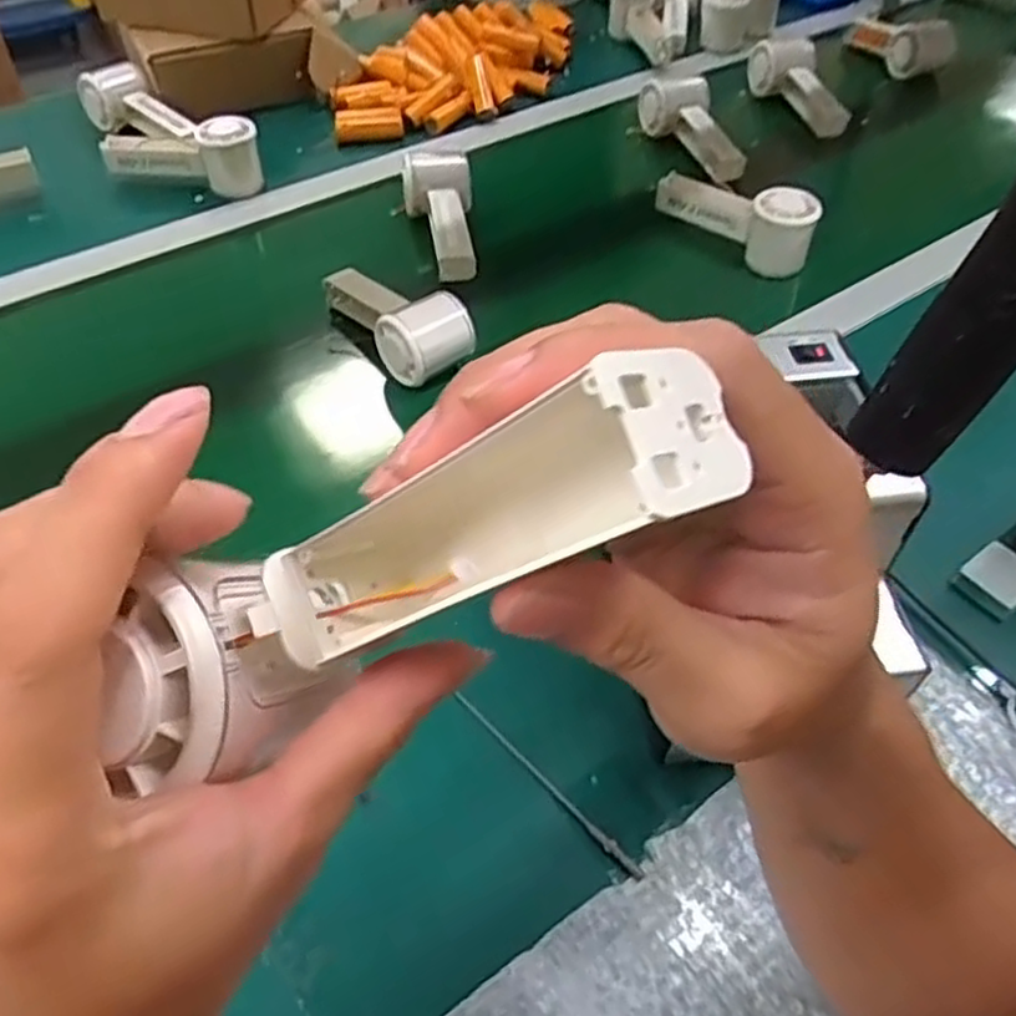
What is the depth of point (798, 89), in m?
1.013
